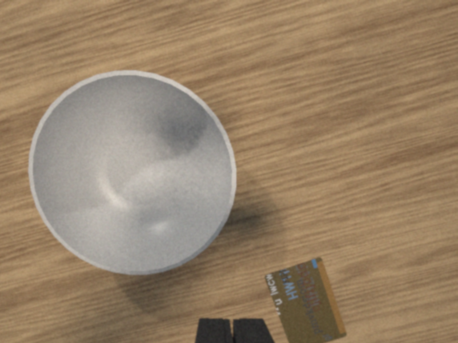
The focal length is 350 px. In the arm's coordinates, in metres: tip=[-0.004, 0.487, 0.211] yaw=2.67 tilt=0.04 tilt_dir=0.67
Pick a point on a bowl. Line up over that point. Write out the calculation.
Bowl: at (132, 172)
Going straight down, the gripper lands at: (216, 203)
Gap right in the image ≈ -0.069 m
Gap up in the image ≈ 0.020 m
Image right, in the arm's axes = (cos(yaw), sin(yaw)) = (cos(2.67), sin(2.67)) = (-0.891, 0.454)
Image up, in the arm's axes = (-sin(yaw), cos(yaw)) = (-0.454, -0.891)
Move = gap right * image right + gap up * image up = -0.069 * (-0.891, 0.454) + 0.020 * (-0.454, -0.891) = (0.052, -0.049) m
Target = tip + move = (-0.004, 0.487) + (0.052, -0.049) = (0.048, 0.438) m
Length of the move = sqrt(0.052^2 + (-0.049)^2) = 0.071 m
Lined up before moving (within 0.02 m)? 0.071 >= 0.02, so no
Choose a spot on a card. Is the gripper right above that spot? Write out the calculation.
Card: at (306, 305)
Going straight down, the gripper lands at: (216, 203)
Gap right in the image ≈ 0.085 m
Gap up in the image ≈ -0.104 m
Image right, in the arm's axes = (cos(yaw), sin(yaw)) = (cos(2.67), sin(2.67)) = (-0.891, 0.454)
Image up, in the arm's axes = (-sin(yaw), cos(yaw)) = (-0.454, -0.891)
Move = gap right * image right + gap up * image up = 0.085 * (-0.891, 0.454) + (-0.104) * (-0.454, -0.891) = (-0.029, 0.131) m
Target = tip + move = (-0.004, 0.487) + (-0.029, 0.131) = (-0.033, 0.618) m
Length of the move = sqrt((-0.029)^2 + 0.131^2) = 0.134 m
Lined up (within 0.02 m)? 0.134 >= 0.02, so no
